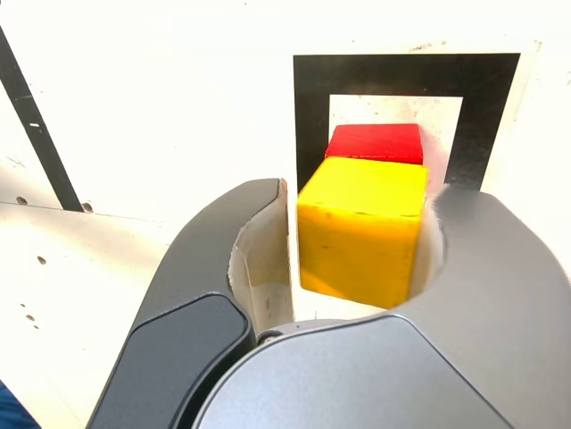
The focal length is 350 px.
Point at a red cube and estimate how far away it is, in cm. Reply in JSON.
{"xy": [375, 144], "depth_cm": 15.4}
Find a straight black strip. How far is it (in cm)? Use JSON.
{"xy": [30, 124], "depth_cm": 23.3}
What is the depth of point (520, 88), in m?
0.151
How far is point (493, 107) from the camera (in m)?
0.158
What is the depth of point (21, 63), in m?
0.208
